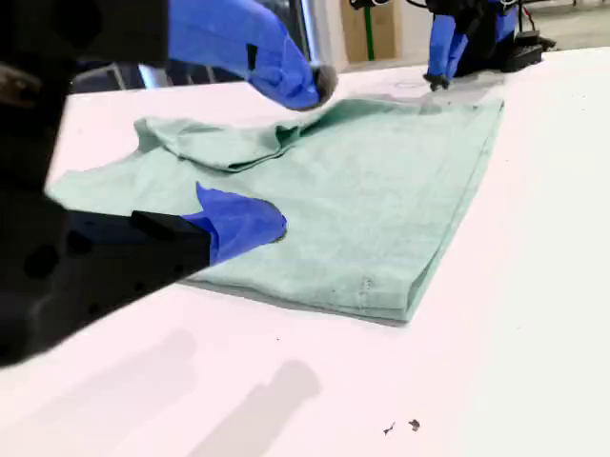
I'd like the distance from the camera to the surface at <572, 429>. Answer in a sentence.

The camera is 4.4 inches from the surface at <572, 429>.

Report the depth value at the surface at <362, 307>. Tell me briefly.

Approximately 6.3 inches.

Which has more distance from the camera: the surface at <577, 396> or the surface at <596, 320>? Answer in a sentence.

The surface at <596, 320> is deeper.

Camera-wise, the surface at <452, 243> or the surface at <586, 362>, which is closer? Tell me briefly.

Going with the surface at <586, 362>.

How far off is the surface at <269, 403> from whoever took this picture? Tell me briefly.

Maybe 5.3 inches.

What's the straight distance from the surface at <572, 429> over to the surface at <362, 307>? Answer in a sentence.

The distance is about 2.9 inches.

